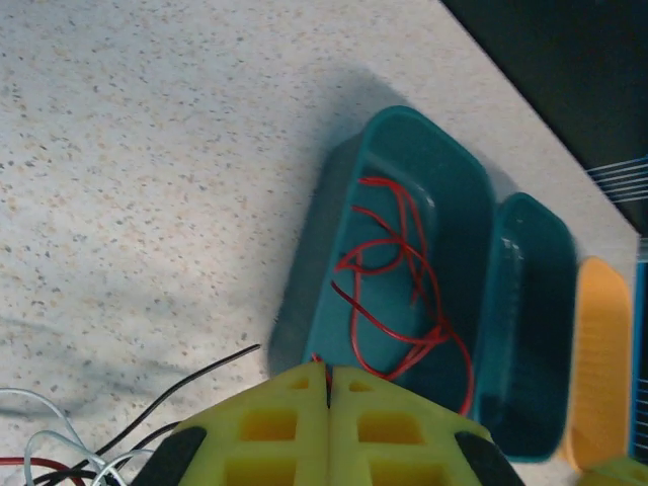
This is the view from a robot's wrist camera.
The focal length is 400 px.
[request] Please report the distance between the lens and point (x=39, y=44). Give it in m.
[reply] 0.216 m
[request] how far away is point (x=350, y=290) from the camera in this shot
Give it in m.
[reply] 0.326 m
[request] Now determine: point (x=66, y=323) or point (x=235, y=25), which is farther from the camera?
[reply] point (x=235, y=25)
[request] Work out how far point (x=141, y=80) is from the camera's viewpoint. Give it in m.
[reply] 0.246 m
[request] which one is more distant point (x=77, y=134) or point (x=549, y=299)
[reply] point (x=549, y=299)
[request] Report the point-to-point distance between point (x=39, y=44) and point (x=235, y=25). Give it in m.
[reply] 0.126 m
